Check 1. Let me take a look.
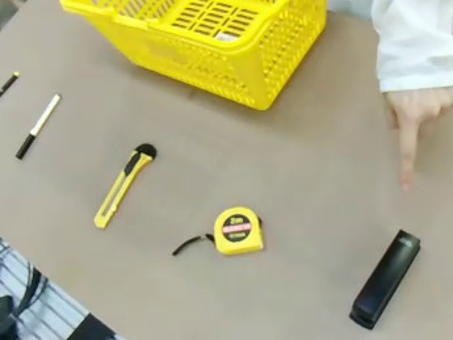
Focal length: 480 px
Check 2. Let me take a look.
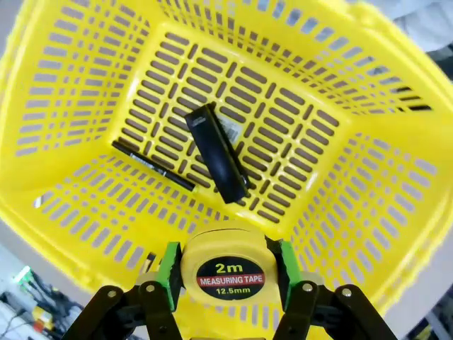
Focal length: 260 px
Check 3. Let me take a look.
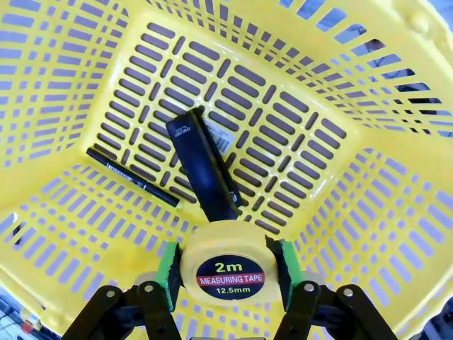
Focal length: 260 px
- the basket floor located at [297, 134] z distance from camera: 26 centimetres
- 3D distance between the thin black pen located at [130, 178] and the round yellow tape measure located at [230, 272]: 20 centimetres
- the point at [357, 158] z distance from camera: 25 centimetres
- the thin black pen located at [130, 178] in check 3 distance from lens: 28 centimetres
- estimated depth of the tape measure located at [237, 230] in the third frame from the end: 60 centimetres
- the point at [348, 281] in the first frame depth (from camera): 55 centimetres
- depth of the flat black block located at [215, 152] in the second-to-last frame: 28 centimetres
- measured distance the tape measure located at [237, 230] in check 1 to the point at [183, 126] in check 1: 21 centimetres
